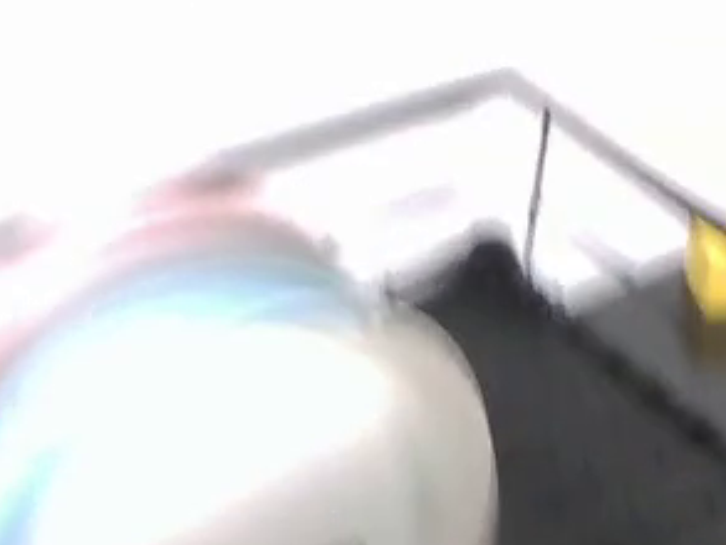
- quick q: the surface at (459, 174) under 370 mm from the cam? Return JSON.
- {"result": false}
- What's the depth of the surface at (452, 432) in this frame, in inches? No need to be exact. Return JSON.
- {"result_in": 21}
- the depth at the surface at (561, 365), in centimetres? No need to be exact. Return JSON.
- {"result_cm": 82}
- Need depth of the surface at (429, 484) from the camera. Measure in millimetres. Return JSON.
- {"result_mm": 540}
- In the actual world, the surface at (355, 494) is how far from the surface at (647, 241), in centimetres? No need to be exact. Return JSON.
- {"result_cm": 42}
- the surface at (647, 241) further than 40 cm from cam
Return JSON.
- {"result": true}
